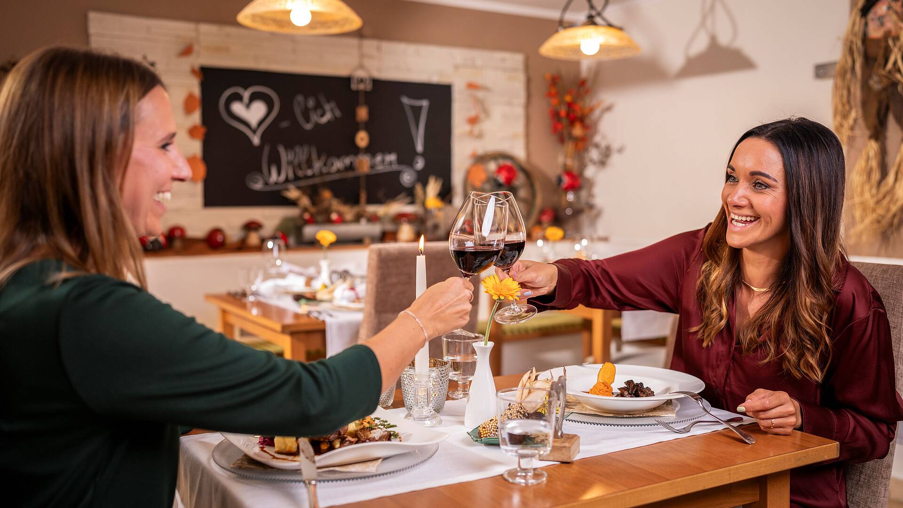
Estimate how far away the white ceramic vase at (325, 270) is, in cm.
358.4
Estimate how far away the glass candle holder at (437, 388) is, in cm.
142.0
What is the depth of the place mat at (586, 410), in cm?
143.2
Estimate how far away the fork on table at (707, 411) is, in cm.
129.8
